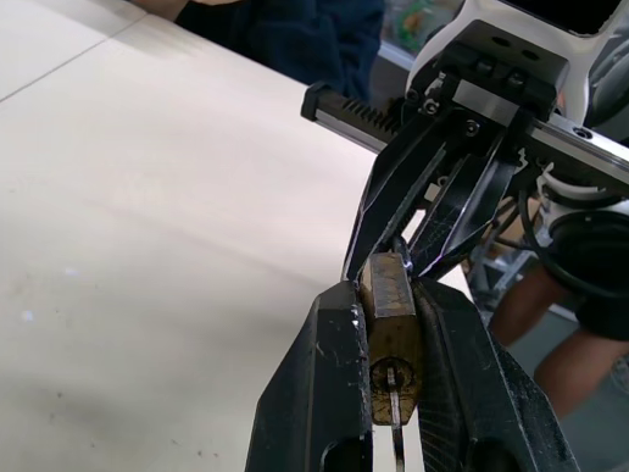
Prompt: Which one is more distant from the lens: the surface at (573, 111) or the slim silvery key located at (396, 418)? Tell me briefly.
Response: Farther: the surface at (573, 111)

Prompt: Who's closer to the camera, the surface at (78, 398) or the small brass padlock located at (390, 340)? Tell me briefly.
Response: The small brass padlock located at (390, 340).

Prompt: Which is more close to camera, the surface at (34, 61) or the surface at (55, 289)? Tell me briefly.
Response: That would be the surface at (55, 289).

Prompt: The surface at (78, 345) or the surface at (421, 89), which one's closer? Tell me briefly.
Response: It looks like the surface at (421, 89) is nearer.

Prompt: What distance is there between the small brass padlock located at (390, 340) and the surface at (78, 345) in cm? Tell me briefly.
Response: About 18.1 centimeters.

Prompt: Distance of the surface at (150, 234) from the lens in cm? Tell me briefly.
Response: The camera is 29.5 centimeters from the surface at (150, 234).

